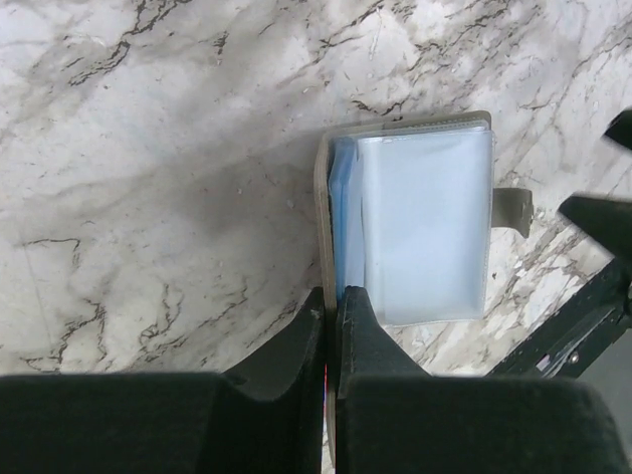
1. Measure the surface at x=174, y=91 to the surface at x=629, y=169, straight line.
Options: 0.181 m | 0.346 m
0.346 m
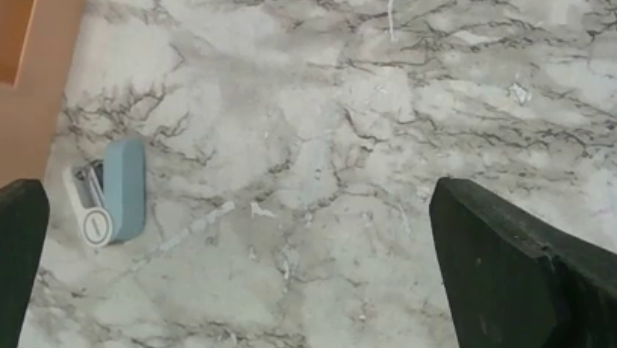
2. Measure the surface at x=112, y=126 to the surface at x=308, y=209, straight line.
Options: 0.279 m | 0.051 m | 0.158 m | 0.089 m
0.158 m
